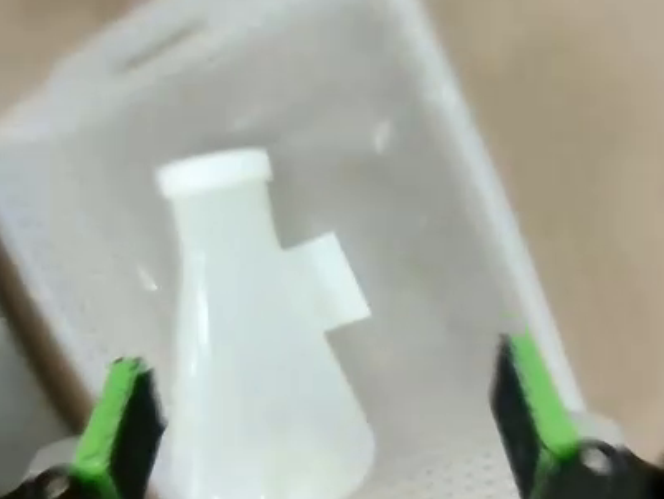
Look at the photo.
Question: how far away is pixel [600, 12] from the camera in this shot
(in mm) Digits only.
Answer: 259

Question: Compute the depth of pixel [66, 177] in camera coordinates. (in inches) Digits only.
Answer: 11.8

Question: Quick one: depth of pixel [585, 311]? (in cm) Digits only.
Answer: 30.3

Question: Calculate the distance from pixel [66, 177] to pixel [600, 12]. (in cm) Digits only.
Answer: 28.9

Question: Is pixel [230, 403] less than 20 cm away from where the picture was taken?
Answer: no

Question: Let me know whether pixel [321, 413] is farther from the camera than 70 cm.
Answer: no

